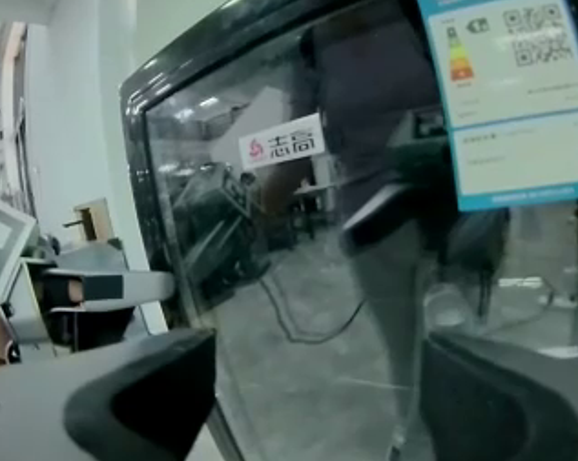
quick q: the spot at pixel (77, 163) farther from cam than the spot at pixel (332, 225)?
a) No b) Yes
b)
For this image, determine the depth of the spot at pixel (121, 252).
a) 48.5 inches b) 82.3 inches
a)
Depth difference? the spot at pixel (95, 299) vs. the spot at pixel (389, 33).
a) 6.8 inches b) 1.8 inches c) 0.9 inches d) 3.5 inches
d)
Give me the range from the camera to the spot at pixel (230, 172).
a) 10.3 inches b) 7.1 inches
b)
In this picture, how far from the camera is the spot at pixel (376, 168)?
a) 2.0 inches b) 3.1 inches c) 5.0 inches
c)
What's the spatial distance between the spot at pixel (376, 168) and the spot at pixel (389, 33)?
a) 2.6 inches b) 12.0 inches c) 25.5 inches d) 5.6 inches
a)
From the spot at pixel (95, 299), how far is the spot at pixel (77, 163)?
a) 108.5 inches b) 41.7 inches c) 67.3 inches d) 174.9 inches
c)
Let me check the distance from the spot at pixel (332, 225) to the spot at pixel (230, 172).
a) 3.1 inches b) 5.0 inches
a)
